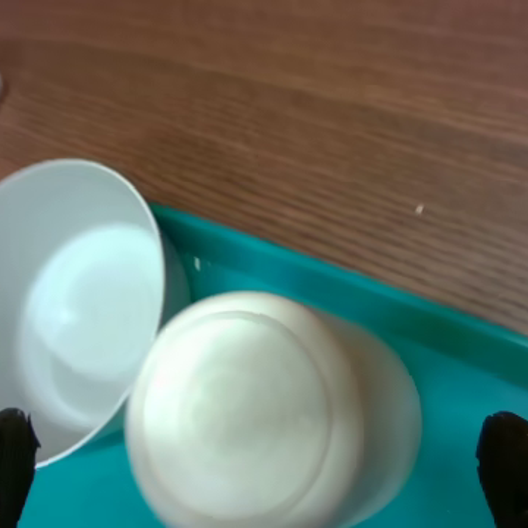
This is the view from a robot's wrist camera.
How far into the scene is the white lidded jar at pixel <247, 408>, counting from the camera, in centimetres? 10.1
